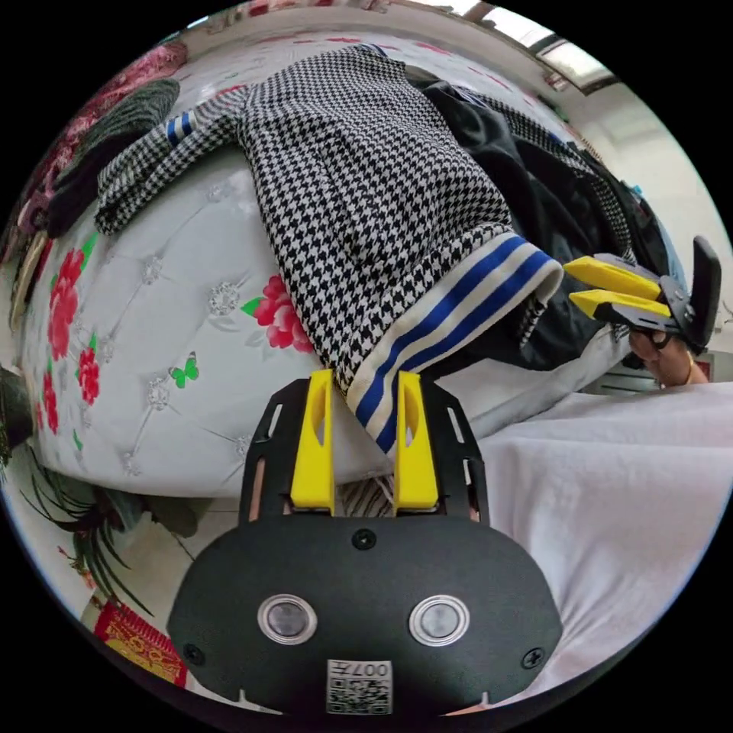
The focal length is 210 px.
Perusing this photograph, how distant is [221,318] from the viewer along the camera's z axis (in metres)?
0.164

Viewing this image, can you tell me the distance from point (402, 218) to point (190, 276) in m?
0.213

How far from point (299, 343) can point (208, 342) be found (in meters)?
0.090

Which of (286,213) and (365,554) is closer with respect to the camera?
(365,554)

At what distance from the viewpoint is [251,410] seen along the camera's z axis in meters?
0.181

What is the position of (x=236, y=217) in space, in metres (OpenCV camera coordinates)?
(-0.141, -0.160, 0.162)

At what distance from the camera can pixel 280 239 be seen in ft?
0.480

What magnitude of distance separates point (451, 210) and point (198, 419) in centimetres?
32.2

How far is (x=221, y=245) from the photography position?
0.161 metres

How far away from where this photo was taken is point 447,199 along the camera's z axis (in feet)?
0.528

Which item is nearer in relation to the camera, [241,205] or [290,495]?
[290,495]

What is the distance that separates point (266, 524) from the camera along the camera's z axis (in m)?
0.047

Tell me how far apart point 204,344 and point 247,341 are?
47 millimetres

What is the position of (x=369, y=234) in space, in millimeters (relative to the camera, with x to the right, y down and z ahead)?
(-3, -114, 156)

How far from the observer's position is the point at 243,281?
166mm

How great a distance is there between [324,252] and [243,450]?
0.196 meters

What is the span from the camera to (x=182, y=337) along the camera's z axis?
0.157m

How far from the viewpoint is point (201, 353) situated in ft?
0.535

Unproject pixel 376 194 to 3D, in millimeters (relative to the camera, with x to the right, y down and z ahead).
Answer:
(3, -161, 156)

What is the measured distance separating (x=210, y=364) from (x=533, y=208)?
0.399m

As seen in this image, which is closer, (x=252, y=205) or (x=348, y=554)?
(x=348, y=554)
